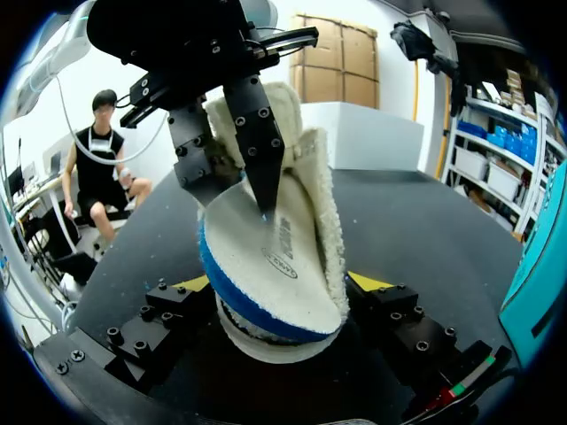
Of the two, point (409, 94) and point (138, 210), the farther is point (409, 94).
Point (428, 253) has a depth from the camera of 151 mm.
The actual distance between point (409, 94) and point (373, 351) is close to 2190 mm.
From where the picture was taken, point (193, 188) is about 104 mm away.
Of point (166, 166) and point (373, 351), the one in front from the camera's view is point (373, 351).
Looking through the camera, point (157, 153) is about 1313 mm away.
The Euclidean distance from point (166, 166) to point (428, 253) measures 1758 mm.
